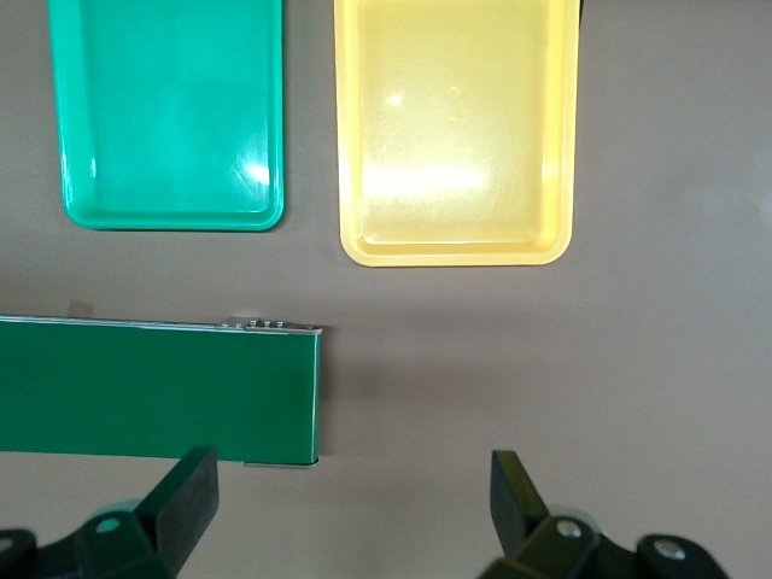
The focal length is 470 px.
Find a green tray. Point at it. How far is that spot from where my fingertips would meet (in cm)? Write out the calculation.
Where the fingertips would meet: at (358, 461), depth ≈ 16.4 cm
Green tray: at (167, 85), depth ≈ 53.5 cm
Forward = object depth − fingertip depth = 53.5 − 16.4 = 37.1 cm
Right of the fingertips ≈ -24.6 cm
Down from the fingertips ≈ -29.8 cm
Total distance = √(forward² + right² + down²) = √(37.1² + (-24.6)² + (-29.8)²) = 53.6 cm
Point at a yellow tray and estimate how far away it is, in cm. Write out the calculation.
Position in the image: (456, 89)
Edge pixels: (339, 133), (573, 133)
Apparent span = 573 − 339 = 234 px
Physical span ≈ 26.4 cm
Depth = focal length × physical span / apparent span = 470 × 26.4 / 234 = 53.0 cm
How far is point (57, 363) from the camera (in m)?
0.506
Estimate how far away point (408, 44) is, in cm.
53.0
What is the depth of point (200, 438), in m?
0.517
